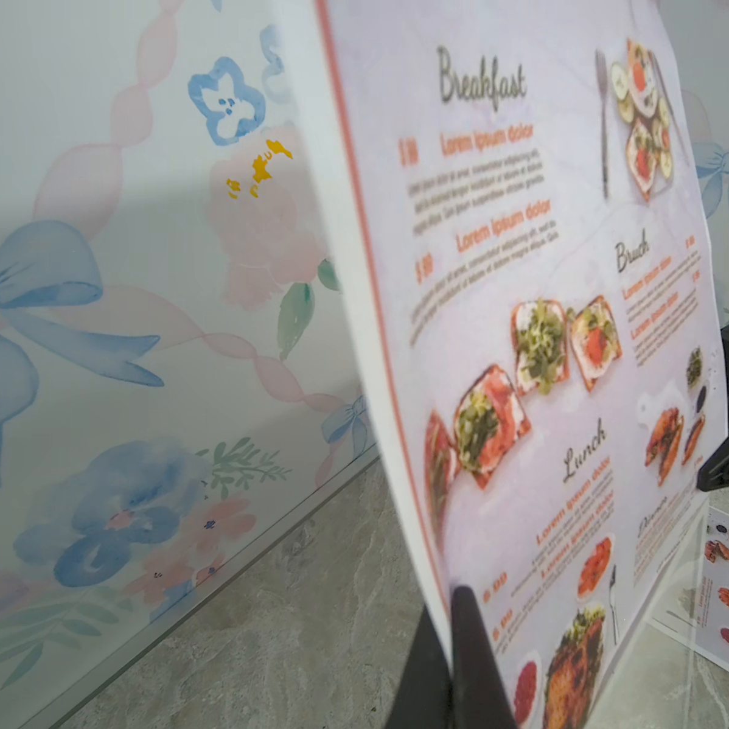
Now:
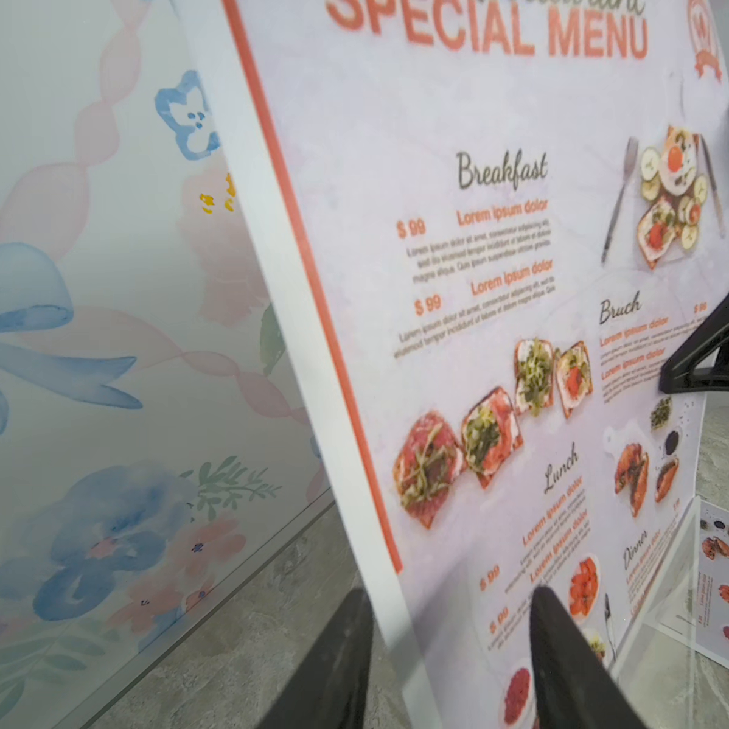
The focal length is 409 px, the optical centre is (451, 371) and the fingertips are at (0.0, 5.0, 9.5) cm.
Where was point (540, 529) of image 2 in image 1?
[557, 523]
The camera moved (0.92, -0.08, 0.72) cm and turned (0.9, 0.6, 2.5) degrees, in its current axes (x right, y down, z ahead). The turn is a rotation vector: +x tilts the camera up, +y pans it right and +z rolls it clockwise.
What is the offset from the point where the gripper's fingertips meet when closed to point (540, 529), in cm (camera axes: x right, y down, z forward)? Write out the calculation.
In image 1: (557, 523)
Lens distortion: small
Corrected for the turn = (557, 523) rotated by (-0.9, -0.6, -2.5) degrees = (560, 525)
Shift in x = 560 - 540 = 20 px
Pixels from centre = 560 - 451 = 109 px
Depth = (focal length × move right - pixels from centre × move ahead) / shift = (409 × 0.92 - 109 × 0.72) / 20 = (376.28 - 78.48) / 20 = 297.8 / 20 = 14.9 cm
Right of the camera ≈ 3.2 cm
Down from the camera ≈ 5.4 cm
Offset = (right, down, depth) - fingertips = (3.2, 5.4, 14.9) - (0.0, 5.0, 9.5) = (3.2, 0.4, 5.4) cm
Between the fingers? no
